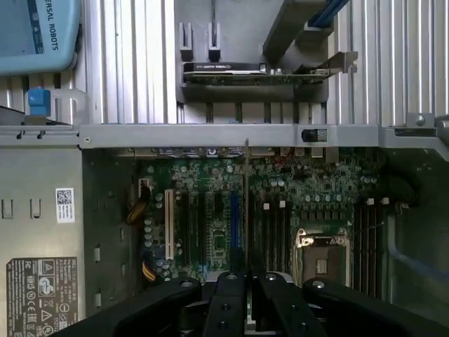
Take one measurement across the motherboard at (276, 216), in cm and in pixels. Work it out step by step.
True span ≈ 27.3 cm
Opposite edges: (145, 216), (354, 216)
Span in pixels = 354 - 145 = 209 px
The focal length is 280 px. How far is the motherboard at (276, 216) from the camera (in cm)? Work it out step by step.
Depth = focal length × true span / span in pixels = 280 × 27.3 / 209 = 36.6 cm
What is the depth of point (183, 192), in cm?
35.2
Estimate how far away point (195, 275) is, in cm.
35.5
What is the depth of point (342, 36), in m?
0.383
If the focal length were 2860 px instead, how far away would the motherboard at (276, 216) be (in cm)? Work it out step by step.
Depth = focal length × true span / span in pixels = 2860 × 27.3 / 209 = 373.6 cm
